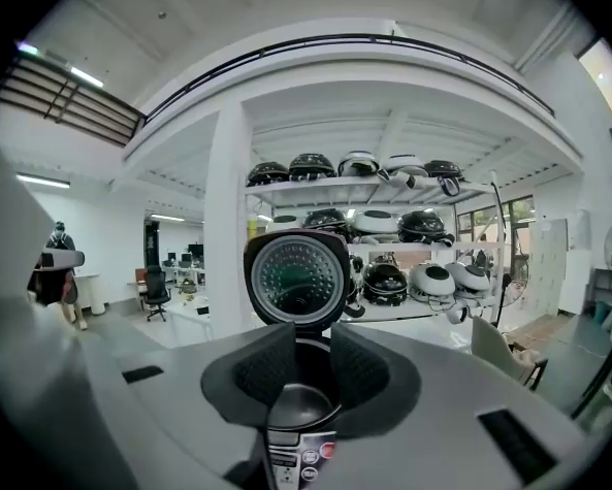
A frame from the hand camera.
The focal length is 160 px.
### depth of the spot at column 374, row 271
Roughly 110.3cm.

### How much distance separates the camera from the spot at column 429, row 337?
The depth is 100.2cm.

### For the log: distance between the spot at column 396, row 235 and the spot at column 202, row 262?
roughly 583.8cm

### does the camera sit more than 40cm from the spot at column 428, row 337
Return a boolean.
true

